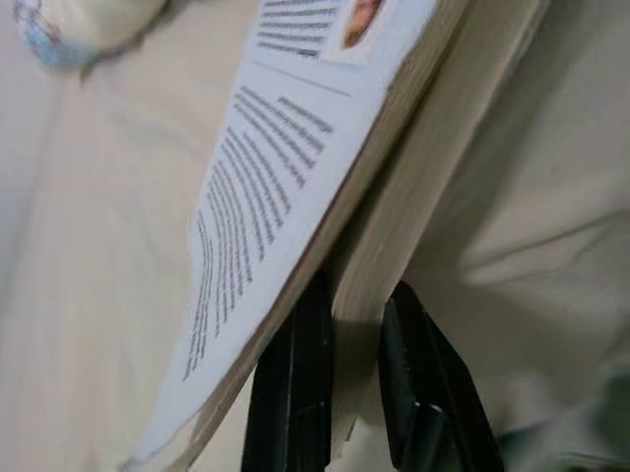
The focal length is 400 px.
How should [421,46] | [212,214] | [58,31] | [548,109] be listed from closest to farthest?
[421,46] < [548,109] < [212,214] < [58,31]

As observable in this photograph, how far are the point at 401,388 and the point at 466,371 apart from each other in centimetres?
1.2

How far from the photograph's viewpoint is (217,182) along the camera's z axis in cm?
15.8

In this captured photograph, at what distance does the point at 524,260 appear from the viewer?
0.096 m

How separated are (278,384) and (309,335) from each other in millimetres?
10

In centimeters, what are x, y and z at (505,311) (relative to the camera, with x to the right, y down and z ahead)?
(5.0, 2.0, 10.2)

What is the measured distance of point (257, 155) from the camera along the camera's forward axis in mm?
124

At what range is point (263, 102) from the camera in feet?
0.446

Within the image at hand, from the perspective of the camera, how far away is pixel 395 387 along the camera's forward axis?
74 mm

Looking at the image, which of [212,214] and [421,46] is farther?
[212,214]

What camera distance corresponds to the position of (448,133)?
0.235ft

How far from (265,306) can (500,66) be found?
61mm

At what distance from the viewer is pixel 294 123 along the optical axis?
0.347 feet

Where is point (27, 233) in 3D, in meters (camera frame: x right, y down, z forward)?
(-0.587, 0.001, 0.809)

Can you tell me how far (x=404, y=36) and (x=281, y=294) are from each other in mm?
51

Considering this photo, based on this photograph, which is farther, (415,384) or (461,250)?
(461,250)

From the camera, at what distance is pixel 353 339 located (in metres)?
0.081

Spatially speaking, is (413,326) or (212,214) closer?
(413,326)

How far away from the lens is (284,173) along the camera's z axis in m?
0.098

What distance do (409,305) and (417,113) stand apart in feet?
0.120

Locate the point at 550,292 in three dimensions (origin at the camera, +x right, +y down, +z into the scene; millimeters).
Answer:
(59, 15, 98)

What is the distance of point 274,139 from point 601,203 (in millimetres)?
83

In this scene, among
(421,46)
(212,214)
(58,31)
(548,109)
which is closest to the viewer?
(421,46)
